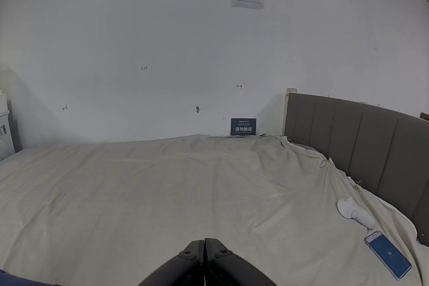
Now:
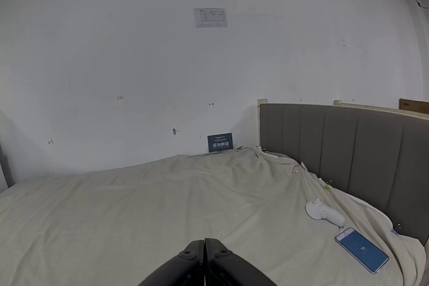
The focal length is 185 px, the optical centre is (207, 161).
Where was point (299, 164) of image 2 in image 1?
[327, 159]
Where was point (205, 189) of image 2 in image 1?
[230, 172]
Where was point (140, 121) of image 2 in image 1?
[163, 94]
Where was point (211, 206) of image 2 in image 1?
[239, 191]
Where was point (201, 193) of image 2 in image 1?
[226, 175]
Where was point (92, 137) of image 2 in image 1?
[110, 106]
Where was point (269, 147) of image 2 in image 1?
[295, 138]
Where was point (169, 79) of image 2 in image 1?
[199, 55]
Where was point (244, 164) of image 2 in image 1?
[269, 151]
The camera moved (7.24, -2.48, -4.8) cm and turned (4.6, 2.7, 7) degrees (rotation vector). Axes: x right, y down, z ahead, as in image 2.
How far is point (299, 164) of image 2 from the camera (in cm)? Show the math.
In image 1: (327, 159)
Lens distortion: too large to triangulate
Depth by eye ≈ 79.1 cm
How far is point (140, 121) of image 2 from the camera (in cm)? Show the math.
In image 1: (163, 94)
Lens distortion: small
With the camera's turn undone = (163, 94) rotated by (-4.6, -2.7, -7) degrees = (148, 116)
Disparity in x = 148 - 140 = 8 px, too small to triangulate
Depth by eye ≈ 118.8 cm
